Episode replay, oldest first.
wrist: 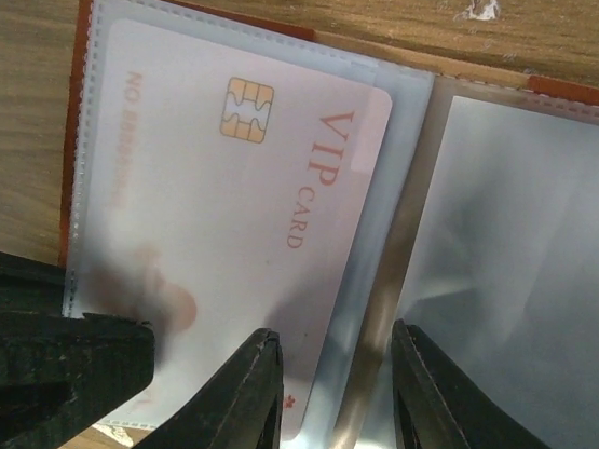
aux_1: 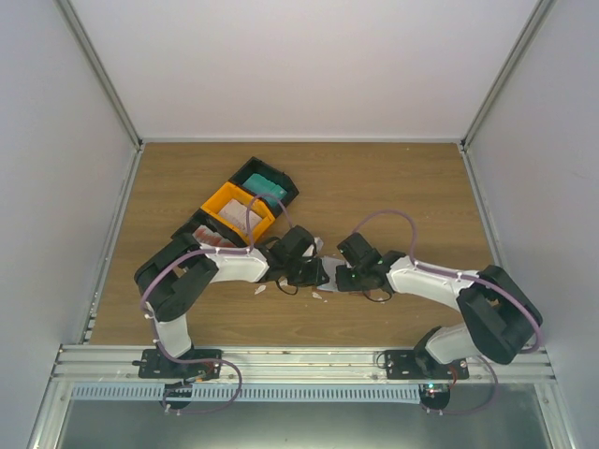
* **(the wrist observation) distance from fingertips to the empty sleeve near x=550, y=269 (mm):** 49
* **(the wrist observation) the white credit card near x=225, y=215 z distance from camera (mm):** 88
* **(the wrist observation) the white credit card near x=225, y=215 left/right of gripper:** left
